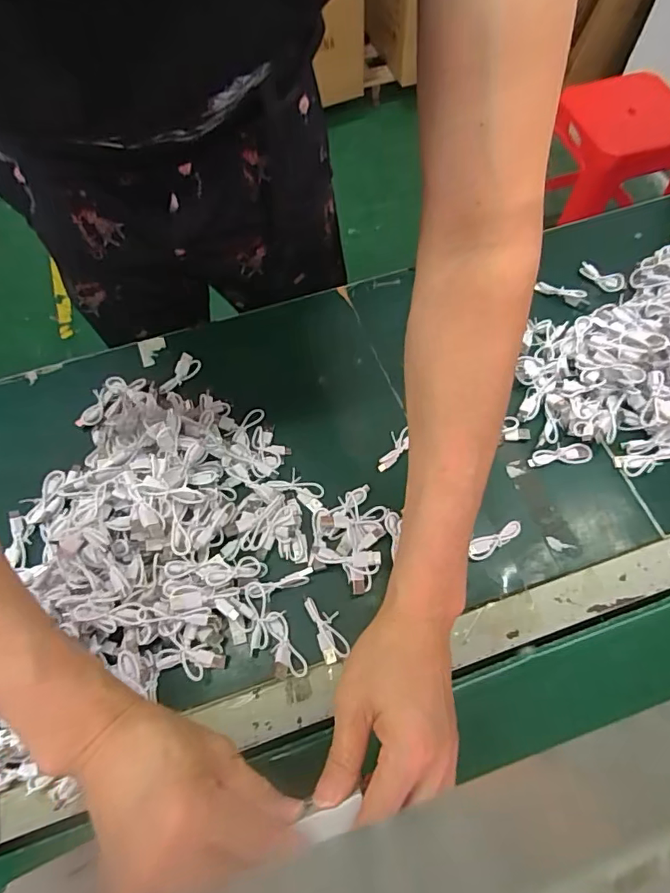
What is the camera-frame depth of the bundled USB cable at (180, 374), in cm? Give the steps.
Edge pixels: (188, 354), (161, 393)
True size across the view ≈ 5.3 cm
Size in pixels = √((188 - 161)² + (393 - 354)²) = 47 px
Focal length ≈ 510 px
Depth = focal length · true size / size in pixels = 510 · 5.3 / 47 = 57.5 cm
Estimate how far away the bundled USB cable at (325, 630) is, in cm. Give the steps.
Edge pixels: (310, 597), (334, 664)
True size across the view ≈ 6.3 cm
Size in pixels = √((334 - 310)² + (664 - 597)²) = 71 px
Depth = focal length · true size / size in pixels = 510 · 6.3 / 71 = 45.3 cm
